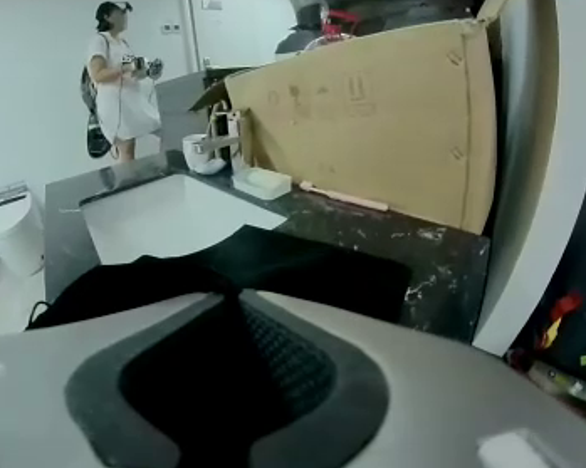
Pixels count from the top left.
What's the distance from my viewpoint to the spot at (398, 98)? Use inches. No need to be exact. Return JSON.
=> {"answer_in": 12}
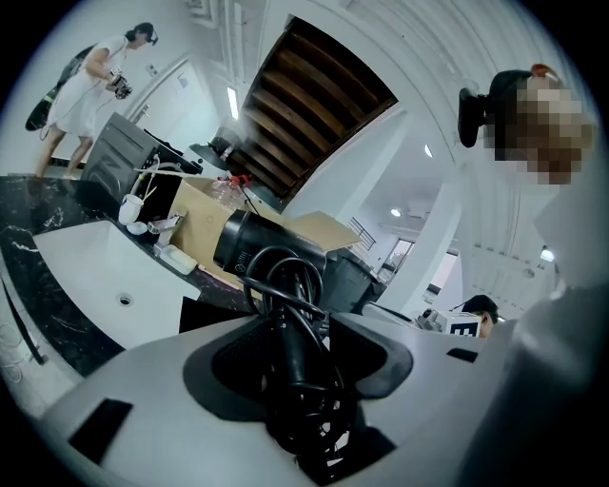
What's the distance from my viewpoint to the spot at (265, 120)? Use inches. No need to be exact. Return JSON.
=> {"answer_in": 59}
